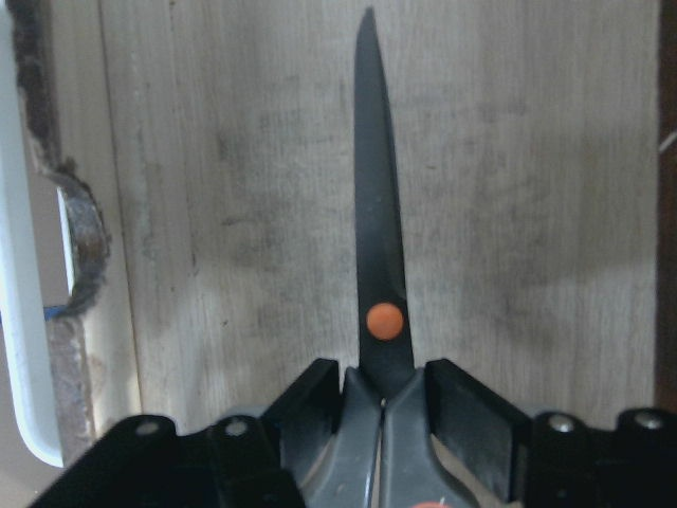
> If the white plastic bar handle were stacked directly on top of the orange pivot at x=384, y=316, which way would the white plastic bar handle have to shift sideways in the image: left or right?
Right
> To keep a napkin apart from the white plastic bar handle, which side of the photo, right or left, should it be placed on?
Right
